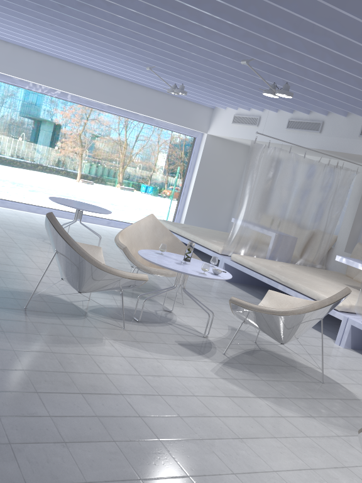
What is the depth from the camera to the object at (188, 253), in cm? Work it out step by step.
Edge pixels: (191, 241), (185, 263)
Real size across the line of sight ≈ 20.1 cm
Apparent size = √((191 - 185)² + (263 - 241)²) = 23 px
Focal length ≈ 560 px
Distance = focal length · real size / apparent size = 560 · 20.1 / 23 = 489.4 cm
